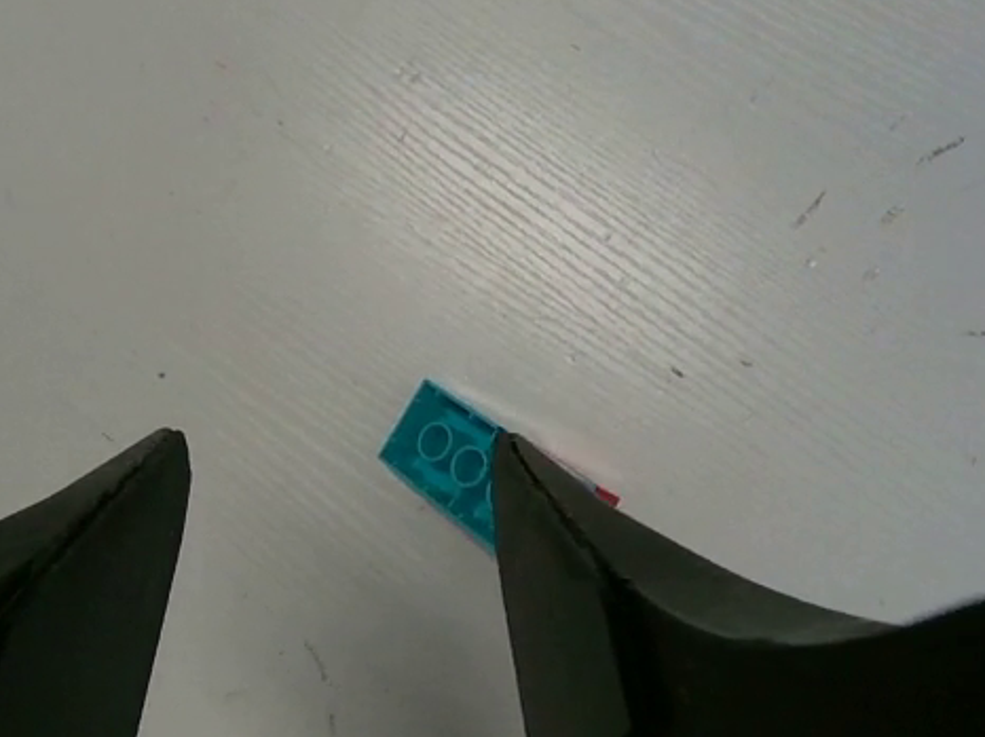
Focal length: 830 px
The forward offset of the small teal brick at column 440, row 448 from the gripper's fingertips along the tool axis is 67 millimeters.
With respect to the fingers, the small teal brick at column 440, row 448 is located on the right.
